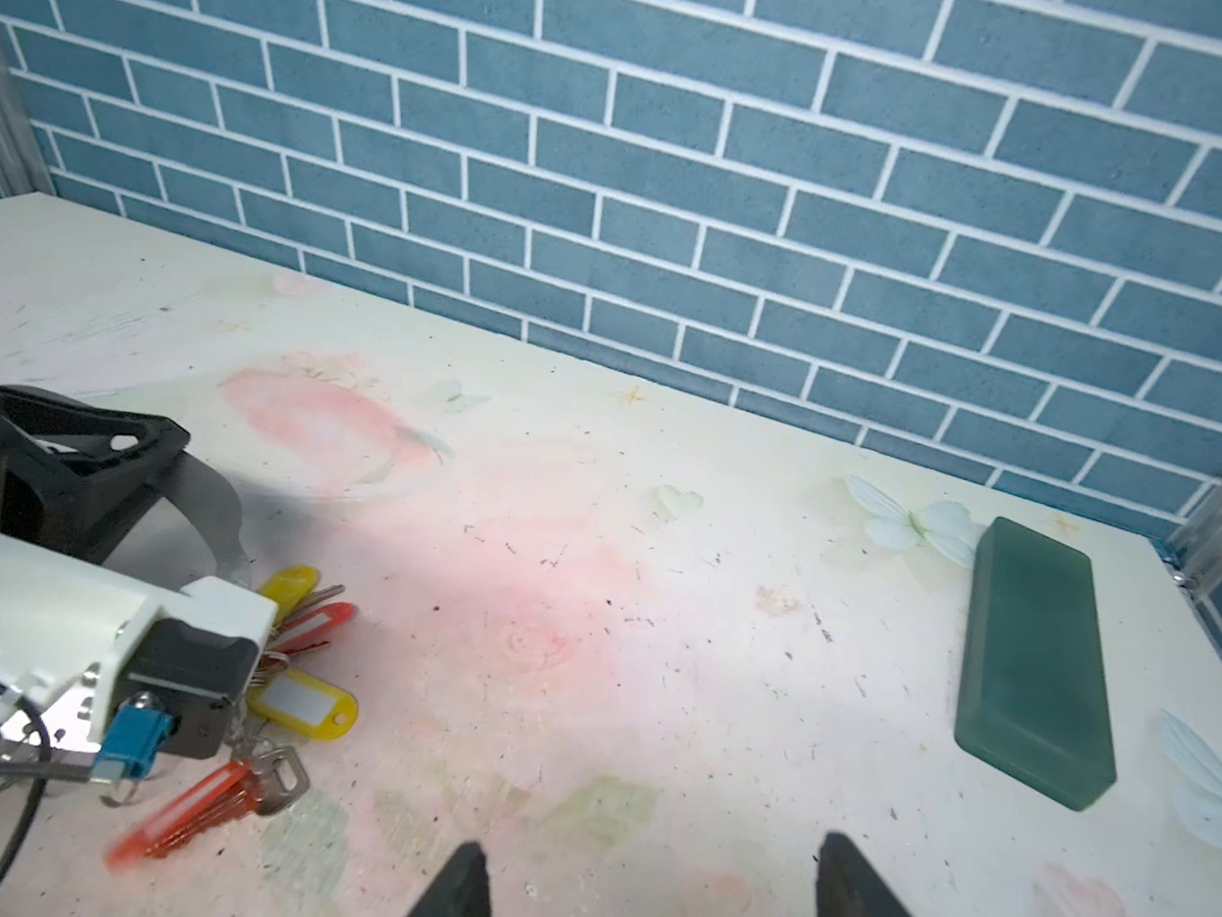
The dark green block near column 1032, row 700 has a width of 3 inches.
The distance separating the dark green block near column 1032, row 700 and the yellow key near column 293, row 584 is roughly 15 inches.
